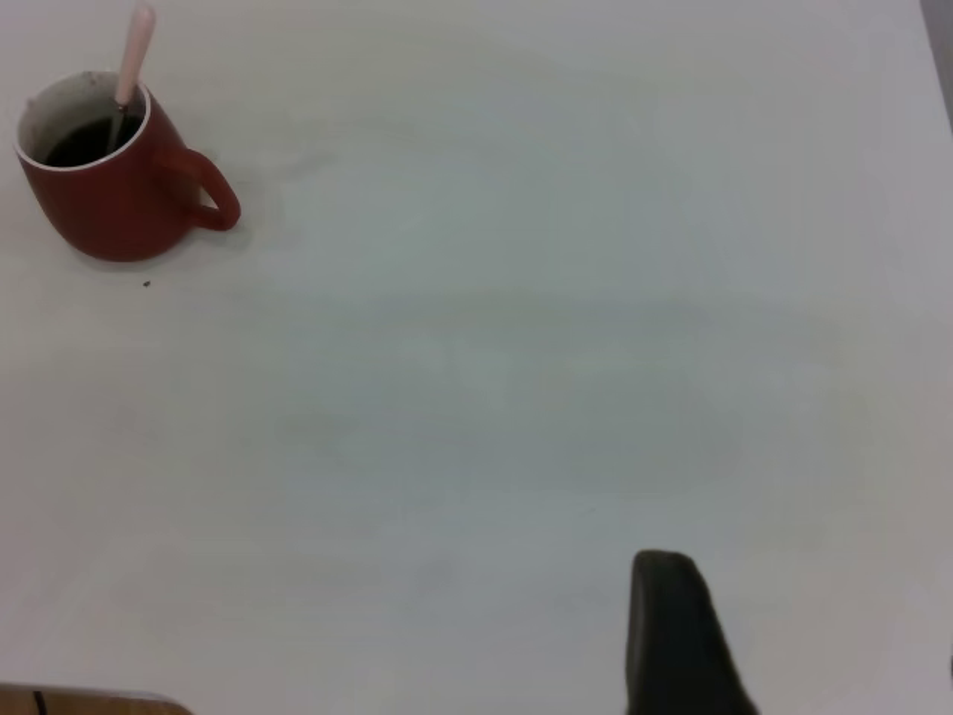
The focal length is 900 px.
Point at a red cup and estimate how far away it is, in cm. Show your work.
Pixel: (112, 203)
Edge pixels: (56, 229), (172, 126)
Span in the image = sqrt((172 - 56)**2 + (229 - 126)**2) = 155 px
Real span ~ 9.7 cm
Depth = focal length * real span / span in the image = 900 * 9.7 / 155 = 56.3 cm
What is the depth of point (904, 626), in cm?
46.3
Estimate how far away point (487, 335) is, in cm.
55.0
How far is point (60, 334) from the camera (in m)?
0.55
